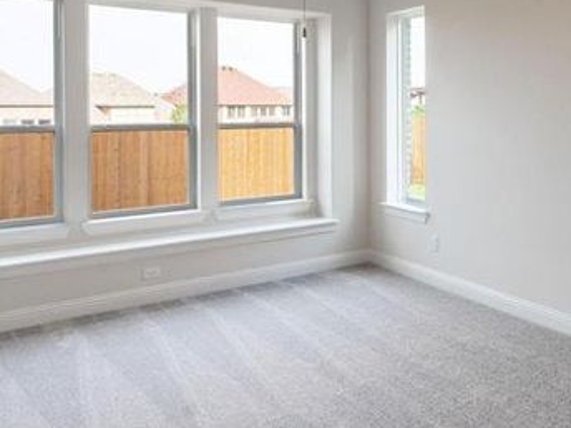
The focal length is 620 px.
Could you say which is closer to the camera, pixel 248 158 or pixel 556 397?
pixel 556 397

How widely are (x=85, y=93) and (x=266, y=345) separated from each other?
2.31 metres

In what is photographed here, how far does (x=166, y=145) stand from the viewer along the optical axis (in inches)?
207

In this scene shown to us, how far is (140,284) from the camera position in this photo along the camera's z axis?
501cm

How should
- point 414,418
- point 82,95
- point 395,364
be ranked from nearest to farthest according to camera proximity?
point 414,418 < point 395,364 < point 82,95

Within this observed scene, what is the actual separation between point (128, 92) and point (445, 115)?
247cm

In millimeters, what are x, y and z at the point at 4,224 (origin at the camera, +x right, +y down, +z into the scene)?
(-1865, 15, 4878)

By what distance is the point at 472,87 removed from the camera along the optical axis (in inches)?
174

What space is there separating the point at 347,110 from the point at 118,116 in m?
1.91

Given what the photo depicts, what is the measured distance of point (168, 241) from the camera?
199 inches

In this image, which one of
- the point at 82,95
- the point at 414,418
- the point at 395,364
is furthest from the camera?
the point at 82,95

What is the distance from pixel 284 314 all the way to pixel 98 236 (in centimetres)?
152

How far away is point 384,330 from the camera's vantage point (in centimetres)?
415

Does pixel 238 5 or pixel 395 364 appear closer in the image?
pixel 395 364

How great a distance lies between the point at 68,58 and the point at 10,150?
74cm

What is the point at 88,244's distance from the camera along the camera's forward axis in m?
4.98

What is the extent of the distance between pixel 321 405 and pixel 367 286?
6.49 feet

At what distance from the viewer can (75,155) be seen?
4902mm

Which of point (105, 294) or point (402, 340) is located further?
point (105, 294)

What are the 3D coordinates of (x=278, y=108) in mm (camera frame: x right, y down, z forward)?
(-29, -984, 5714)

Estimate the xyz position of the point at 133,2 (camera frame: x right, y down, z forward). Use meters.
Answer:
(-1.12, -1.65, 4.92)

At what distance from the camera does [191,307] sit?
193 inches

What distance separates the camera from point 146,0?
4.90m
